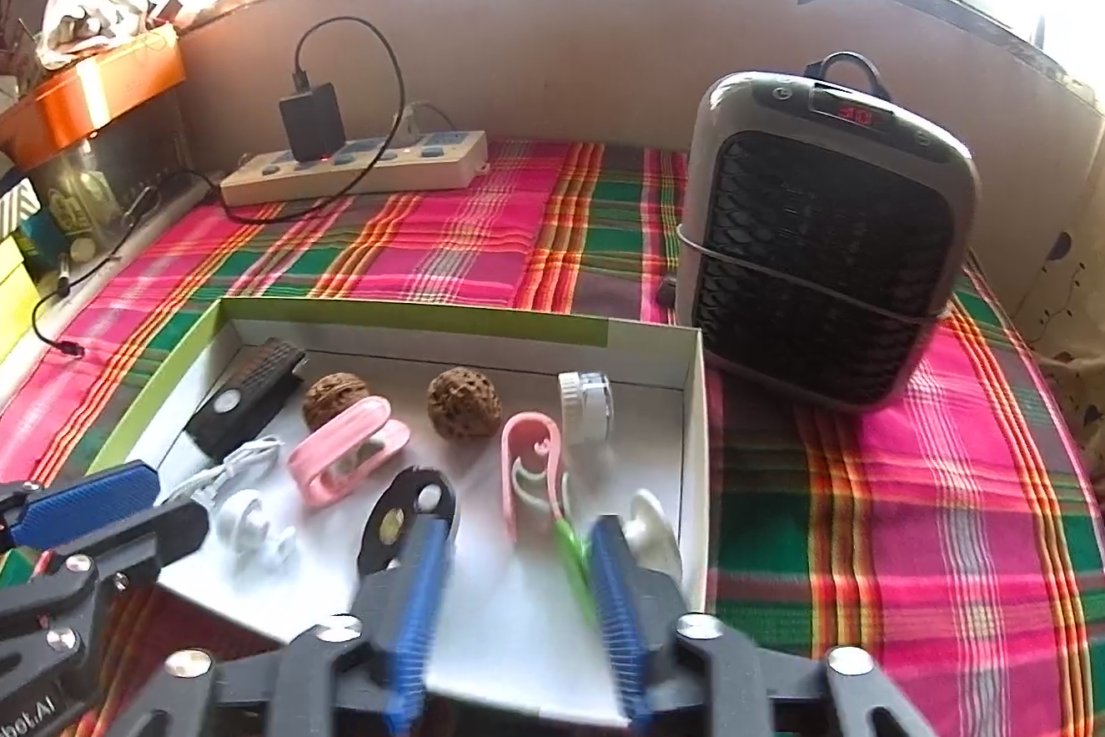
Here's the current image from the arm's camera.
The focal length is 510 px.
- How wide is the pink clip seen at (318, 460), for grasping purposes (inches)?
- 1.0 inches
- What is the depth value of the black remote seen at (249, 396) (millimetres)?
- 205 millimetres
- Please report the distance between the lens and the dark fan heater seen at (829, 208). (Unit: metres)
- 0.144 metres
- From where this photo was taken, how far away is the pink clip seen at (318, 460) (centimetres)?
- 18.0 centimetres
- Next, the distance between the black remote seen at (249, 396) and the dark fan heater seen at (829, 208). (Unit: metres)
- 0.242 metres
